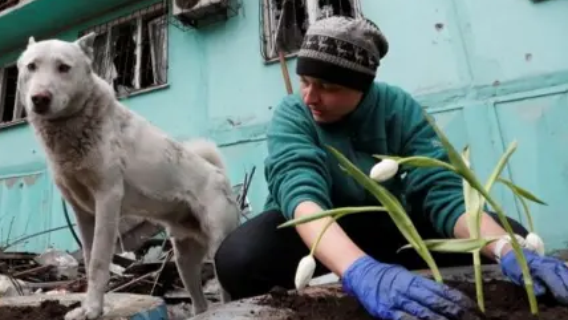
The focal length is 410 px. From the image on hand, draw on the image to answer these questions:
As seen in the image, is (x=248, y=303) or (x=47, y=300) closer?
(x=248, y=303)

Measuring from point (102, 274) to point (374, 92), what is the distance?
1476 mm

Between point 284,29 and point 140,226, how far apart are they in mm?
3609

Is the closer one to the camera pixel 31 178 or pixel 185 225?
pixel 185 225

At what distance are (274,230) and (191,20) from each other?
5625 millimetres

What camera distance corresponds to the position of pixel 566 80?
442 cm

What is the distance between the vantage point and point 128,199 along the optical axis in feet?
7.47

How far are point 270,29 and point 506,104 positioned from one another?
3.32m

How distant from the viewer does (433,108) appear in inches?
195

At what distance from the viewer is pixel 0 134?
8049 millimetres

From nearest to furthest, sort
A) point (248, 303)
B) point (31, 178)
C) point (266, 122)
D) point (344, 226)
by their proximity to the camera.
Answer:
point (248, 303)
point (344, 226)
point (266, 122)
point (31, 178)

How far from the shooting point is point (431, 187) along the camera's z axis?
162 centimetres

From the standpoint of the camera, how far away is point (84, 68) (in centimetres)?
220

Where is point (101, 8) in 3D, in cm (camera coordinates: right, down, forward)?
(-362, -300, 765)

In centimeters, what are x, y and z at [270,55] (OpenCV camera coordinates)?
(-22, -156, 601)

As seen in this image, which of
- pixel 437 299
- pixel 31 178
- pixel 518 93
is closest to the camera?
pixel 437 299

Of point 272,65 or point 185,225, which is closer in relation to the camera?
point 185,225

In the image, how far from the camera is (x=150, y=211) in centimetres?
244

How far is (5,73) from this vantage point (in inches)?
346

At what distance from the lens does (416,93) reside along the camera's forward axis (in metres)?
5.09

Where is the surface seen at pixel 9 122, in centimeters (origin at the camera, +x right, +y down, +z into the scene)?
(-564, -76, 791)

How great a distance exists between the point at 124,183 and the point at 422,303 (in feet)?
5.71

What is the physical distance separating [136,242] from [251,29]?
11.7ft
